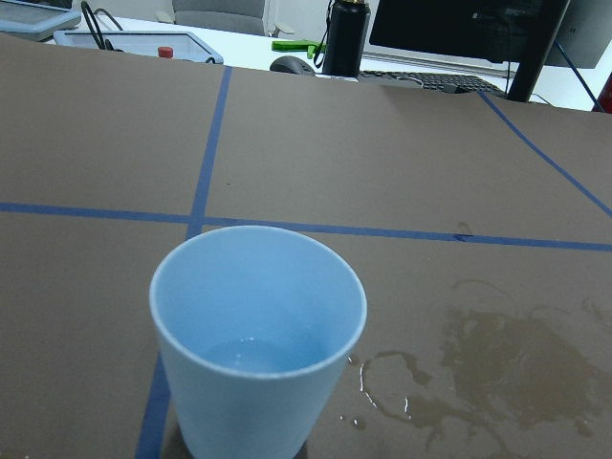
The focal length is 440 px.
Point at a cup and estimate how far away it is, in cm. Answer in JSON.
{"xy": [258, 308], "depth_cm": 20.7}
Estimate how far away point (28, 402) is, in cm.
19.9
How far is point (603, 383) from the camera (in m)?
0.259
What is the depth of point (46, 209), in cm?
31.4
